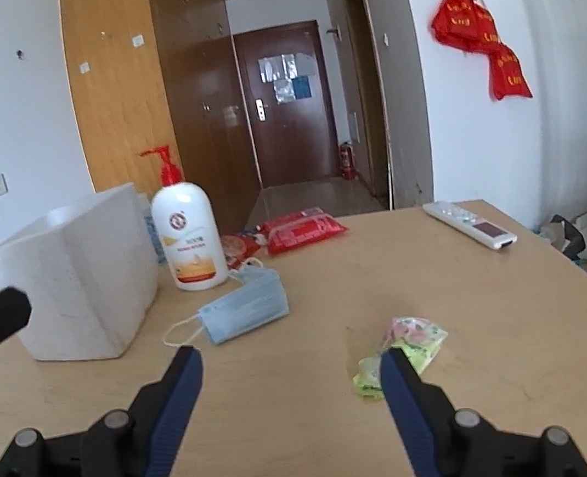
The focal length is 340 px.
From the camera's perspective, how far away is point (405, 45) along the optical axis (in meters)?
1.514

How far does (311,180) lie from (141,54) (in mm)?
3005

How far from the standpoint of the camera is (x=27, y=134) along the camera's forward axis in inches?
46.15

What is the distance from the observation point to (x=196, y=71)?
2.084 metres

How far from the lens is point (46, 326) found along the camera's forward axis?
0.308m

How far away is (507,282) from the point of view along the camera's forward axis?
332mm

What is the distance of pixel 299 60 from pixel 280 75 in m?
0.307

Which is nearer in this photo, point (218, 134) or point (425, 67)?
point (425, 67)

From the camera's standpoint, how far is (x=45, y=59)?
4.084 feet

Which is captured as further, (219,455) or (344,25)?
(344,25)

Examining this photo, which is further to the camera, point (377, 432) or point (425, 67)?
point (425, 67)

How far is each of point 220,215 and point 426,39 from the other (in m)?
1.706

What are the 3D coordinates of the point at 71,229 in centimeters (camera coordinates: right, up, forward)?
(-21.7, 1.3, 27.8)

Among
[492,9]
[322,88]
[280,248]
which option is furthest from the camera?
[322,88]

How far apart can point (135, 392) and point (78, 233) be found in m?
0.167

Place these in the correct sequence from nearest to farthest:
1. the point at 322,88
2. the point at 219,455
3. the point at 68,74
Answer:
the point at 219,455 < the point at 68,74 < the point at 322,88

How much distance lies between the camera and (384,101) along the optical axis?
2202 mm

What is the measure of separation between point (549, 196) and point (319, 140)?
292.8 centimetres

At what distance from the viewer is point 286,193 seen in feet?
12.641

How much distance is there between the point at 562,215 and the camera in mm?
1626

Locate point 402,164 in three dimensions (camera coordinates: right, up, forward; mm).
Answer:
(709, 486, 2078)

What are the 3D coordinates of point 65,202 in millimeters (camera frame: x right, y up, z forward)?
(-1181, 212, 1449)

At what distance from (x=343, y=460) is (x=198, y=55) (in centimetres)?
262.5
